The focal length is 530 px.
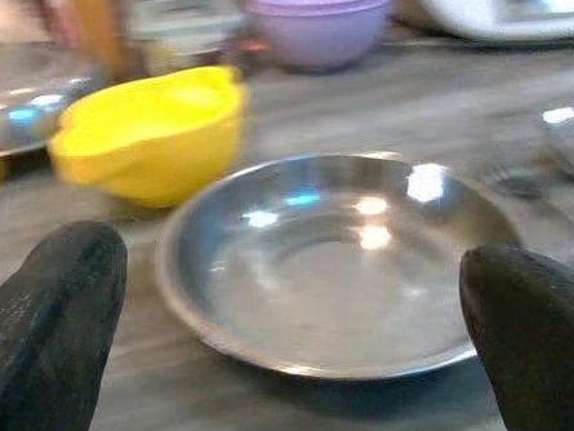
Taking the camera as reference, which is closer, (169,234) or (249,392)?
(249,392)

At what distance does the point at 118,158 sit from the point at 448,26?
392 mm

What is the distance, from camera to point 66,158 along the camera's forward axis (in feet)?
0.845

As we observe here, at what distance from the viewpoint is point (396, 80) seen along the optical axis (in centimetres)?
48.1

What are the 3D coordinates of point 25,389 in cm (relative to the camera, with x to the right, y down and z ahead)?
(-3.0, 2.0, 5.9)

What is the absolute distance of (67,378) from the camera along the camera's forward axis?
0.070 meters

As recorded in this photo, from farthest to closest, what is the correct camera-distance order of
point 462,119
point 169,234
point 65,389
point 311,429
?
point 462,119 → point 169,234 → point 311,429 → point 65,389

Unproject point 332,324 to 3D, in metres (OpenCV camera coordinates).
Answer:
(0.019, 0.047, 0.227)

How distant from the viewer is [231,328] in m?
0.222

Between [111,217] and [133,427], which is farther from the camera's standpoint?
[111,217]

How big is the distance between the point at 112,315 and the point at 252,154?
0.283 metres

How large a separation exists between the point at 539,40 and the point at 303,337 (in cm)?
45.0

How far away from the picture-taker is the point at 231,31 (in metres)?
0.484

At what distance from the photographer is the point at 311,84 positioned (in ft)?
1.588

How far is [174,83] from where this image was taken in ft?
1.169

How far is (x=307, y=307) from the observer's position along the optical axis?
235 millimetres

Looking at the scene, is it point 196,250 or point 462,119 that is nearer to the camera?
point 196,250

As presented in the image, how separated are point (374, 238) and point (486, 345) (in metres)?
0.181

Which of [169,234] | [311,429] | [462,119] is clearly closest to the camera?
[311,429]

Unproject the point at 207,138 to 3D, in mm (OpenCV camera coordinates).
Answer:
(-43, -41, 279)

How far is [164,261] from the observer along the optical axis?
8.91 inches

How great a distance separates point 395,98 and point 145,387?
0.329 meters

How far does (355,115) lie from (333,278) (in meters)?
0.205
